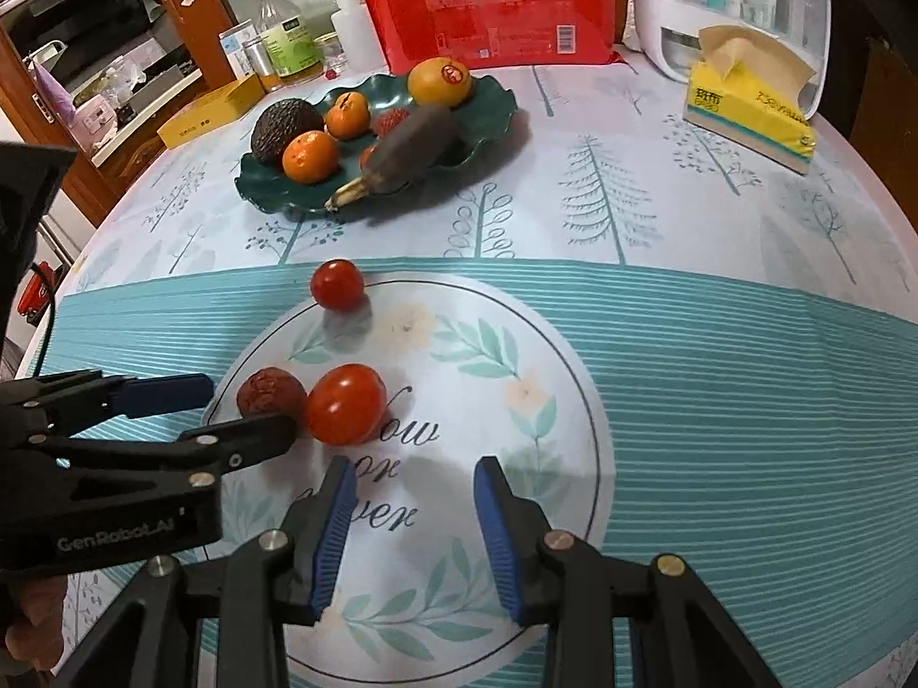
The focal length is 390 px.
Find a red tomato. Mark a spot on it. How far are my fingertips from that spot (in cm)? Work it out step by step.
Where the fingertips would meet: at (416, 472), depth ≈ 12.9 cm
Red tomato: at (336, 283), depth ≈ 18.9 cm
Ahead = object depth - fingertip depth = 18.9 - 12.9 = 6.0 cm
Right of the fingertips ≈ -4.0 cm
Down from the fingertips ≈ -7.8 cm
Straight-line distance = sqrt(ahead^2 + right^2 + down^2) = sqrt(6.0^2 + (-4.0)^2 + (-7.8)^2) = 10.6 cm
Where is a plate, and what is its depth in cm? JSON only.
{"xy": [480, 377], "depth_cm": 16.9}
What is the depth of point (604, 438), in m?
0.14
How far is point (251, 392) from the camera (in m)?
0.16
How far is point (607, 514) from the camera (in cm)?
12.8
